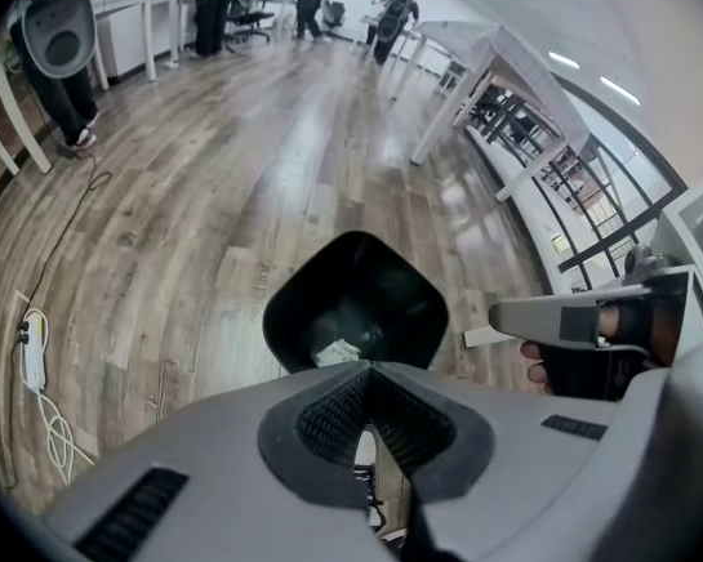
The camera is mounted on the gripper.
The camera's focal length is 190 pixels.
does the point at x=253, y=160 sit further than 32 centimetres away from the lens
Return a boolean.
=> True
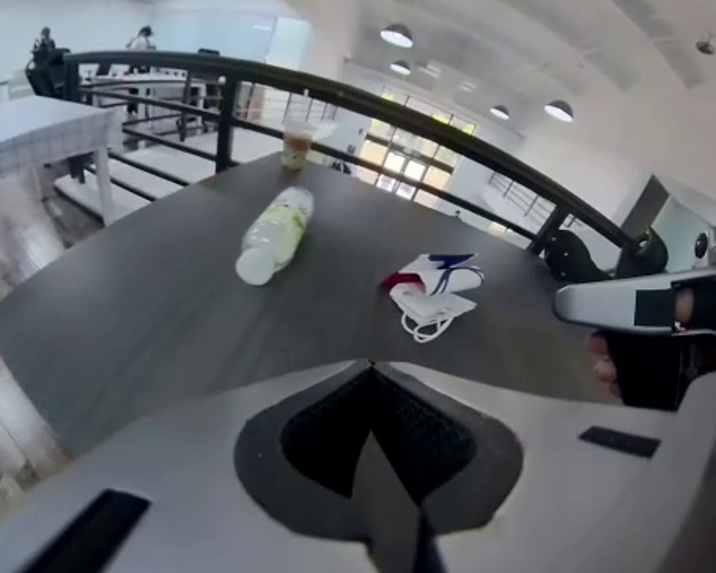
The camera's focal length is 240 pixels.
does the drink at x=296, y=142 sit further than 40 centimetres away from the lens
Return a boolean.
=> True
